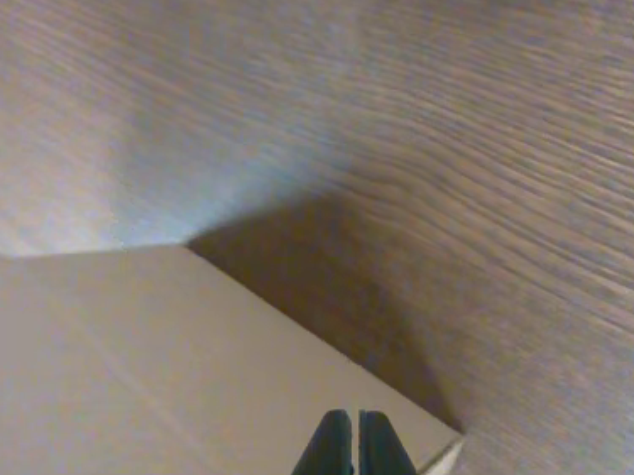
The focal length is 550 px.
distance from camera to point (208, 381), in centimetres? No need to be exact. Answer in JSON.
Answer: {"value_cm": 21}
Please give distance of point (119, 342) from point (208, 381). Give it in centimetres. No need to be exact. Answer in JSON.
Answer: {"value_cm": 4}
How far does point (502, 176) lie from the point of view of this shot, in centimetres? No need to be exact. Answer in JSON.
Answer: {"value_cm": 20}
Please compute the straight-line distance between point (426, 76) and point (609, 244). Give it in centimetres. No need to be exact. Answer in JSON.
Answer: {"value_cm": 10}
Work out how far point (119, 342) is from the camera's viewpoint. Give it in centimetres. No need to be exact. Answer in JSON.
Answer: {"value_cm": 21}
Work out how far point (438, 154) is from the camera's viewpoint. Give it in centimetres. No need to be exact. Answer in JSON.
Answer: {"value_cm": 22}
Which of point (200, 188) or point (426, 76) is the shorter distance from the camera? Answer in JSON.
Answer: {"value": "point (426, 76)"}
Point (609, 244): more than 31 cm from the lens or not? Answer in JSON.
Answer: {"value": false}
